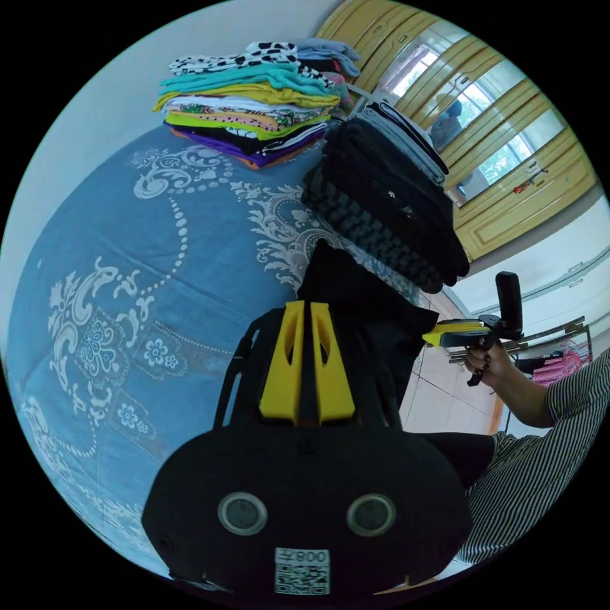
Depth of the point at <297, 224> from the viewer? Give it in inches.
Maybe 16.0 in.
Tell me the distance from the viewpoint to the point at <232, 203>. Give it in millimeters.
Close to 369 mm.
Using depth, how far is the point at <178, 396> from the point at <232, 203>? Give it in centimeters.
~42.9 cm
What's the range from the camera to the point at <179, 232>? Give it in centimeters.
Around 31.1 cm.
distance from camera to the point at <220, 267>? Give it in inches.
Around 12.7 in.
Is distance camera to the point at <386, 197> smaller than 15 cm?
No.
